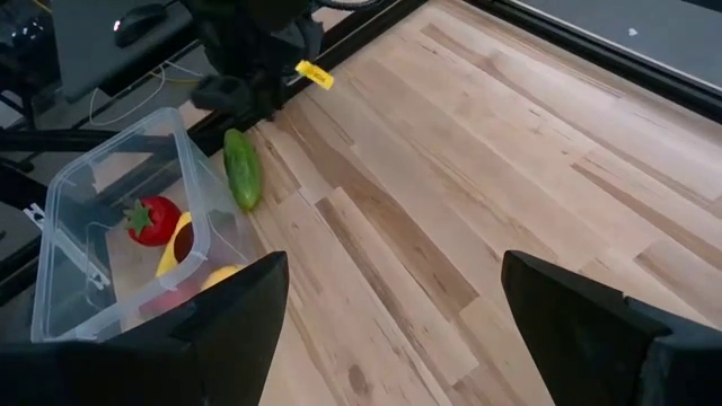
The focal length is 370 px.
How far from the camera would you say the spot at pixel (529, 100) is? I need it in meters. 0.482
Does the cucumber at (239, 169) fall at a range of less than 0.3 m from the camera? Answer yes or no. no
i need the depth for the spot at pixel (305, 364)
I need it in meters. 0.398
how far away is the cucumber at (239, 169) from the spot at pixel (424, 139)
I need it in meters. 0.267
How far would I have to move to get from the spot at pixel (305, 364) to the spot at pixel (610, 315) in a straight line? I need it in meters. 0.383
